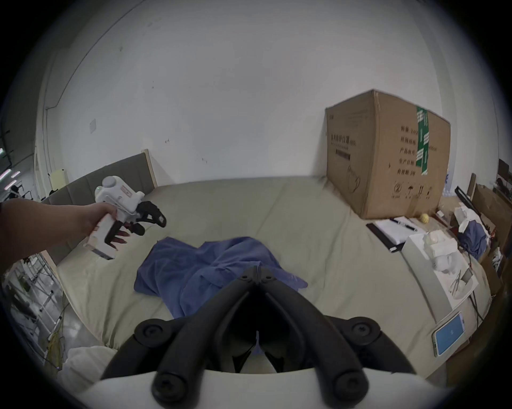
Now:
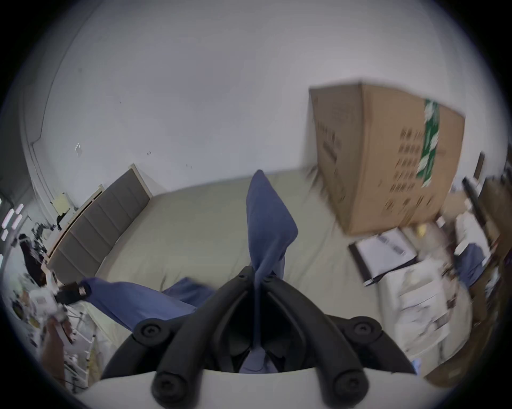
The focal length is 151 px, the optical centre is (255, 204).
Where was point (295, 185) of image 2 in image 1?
[308, 186]
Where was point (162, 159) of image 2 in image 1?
[178, 149]
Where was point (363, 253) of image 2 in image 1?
[382, 228]
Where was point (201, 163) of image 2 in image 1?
[218, 159]
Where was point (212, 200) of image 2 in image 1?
[226, 191]
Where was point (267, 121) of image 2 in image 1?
[287, 129]
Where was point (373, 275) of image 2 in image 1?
[396, 243]
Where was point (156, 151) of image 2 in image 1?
[175, 140]
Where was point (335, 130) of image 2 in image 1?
[350, 132]
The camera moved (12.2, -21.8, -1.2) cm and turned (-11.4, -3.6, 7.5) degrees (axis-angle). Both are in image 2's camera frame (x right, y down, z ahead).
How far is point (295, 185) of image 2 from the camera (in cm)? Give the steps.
Match in image 1: (308, 186)
Lens distortion: small
Without the rotation = (308, 186) rotated by (11.4, 3.6, -7.5) degrees = (317, 145)
Disparity in y = 145 - 185 = -40 px
Pixels from centre = 145 - 204 = -59 px
Depth = (focal length * move down - pixels from centre * move ahead) / disparity = (151 * (-21.8) - (-59) * (-1.2)) / (-40) = (-3291.8 - 70.8) / (-40) = -3362.6 / (-40) = 84.1 cm
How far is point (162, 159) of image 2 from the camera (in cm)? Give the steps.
Match in image 1: (178, 149)
Lens distortion: too large to triangulate
Depth by eye ~ 105.6 cm
